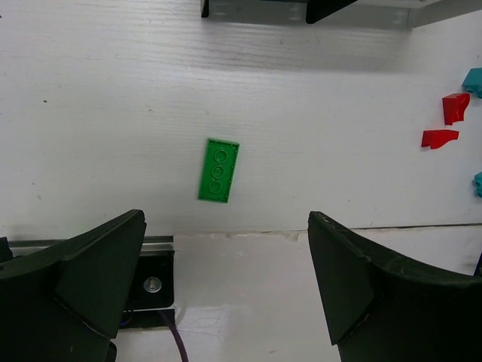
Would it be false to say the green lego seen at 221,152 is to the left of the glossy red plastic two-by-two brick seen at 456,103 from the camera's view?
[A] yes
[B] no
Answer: B
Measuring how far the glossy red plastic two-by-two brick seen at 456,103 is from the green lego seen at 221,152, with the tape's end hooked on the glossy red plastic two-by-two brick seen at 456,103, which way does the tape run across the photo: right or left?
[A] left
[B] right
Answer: A
